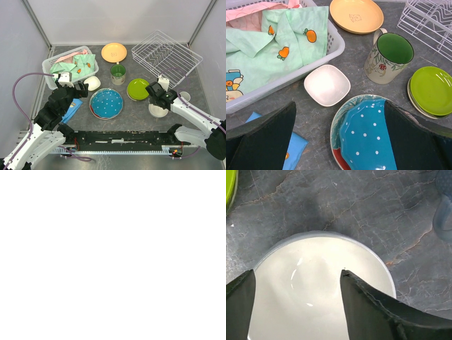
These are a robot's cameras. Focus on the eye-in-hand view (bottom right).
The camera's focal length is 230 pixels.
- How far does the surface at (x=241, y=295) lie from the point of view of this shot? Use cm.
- 10.5cm
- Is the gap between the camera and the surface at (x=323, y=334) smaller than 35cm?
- yep
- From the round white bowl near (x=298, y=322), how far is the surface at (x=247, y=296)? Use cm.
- 10.3cm
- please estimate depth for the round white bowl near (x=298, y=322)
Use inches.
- 8.3in
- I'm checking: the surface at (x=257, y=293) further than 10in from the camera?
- nope
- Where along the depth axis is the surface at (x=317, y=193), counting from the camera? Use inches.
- 8.3in
